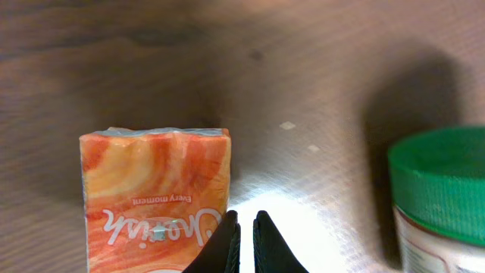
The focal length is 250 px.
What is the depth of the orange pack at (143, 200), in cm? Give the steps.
Actual span ≈ 4.8 cm
Edge pixels: (85, 200), (227, 200)
Span in the image = 227 - 85 = 142 px
Depth = focal length * actual span / span in the image = 250 * 4.8 / 142 = 8.5 cm
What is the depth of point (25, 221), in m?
0.108
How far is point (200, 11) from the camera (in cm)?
10.6
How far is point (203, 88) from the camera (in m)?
0.111
